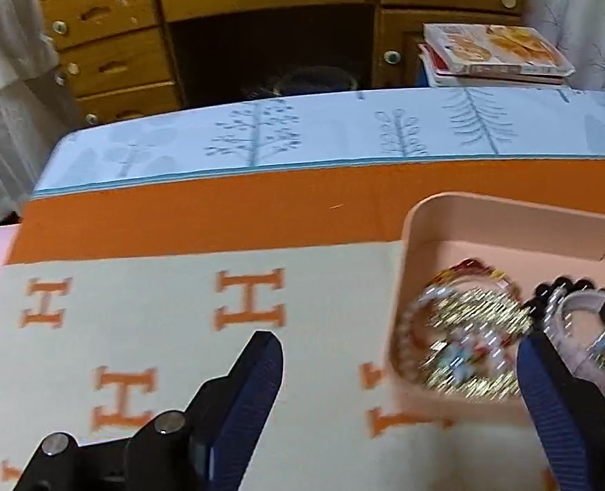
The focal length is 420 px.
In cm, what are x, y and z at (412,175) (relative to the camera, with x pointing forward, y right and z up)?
(32.2, 8.6, 5.6)

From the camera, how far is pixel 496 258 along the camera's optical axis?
263mm

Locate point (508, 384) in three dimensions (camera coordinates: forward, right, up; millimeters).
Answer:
(201, 108, -77)

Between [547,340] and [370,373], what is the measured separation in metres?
0.145

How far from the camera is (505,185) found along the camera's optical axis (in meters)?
0.305

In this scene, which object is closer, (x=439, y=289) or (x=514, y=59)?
(x=439, y=289)

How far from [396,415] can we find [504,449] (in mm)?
63

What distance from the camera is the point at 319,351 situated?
0.245 m

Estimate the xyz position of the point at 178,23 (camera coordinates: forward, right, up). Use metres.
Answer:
(0.910, -0.330, 0.531)

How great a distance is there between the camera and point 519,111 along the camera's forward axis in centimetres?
36.3

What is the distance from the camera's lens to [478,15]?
78.8 centimetres

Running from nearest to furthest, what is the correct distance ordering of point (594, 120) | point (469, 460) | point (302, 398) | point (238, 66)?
point (469, 460)
point (302, 398)
point (594, 120)
point (238, 66)

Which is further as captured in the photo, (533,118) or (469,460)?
(533,118)

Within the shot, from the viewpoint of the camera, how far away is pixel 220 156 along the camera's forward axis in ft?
1.195

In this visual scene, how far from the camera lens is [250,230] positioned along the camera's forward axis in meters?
0.307

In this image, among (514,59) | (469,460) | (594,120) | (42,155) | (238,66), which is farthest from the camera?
(238,66)

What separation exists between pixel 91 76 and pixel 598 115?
1.115 m

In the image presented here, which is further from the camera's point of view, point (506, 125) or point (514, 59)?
point (514, 59)

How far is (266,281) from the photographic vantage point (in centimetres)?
27.9

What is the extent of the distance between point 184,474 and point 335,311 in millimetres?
193

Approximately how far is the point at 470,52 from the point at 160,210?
0.576m

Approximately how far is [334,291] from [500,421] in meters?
0.129

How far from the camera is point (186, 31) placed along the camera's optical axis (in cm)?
96.0
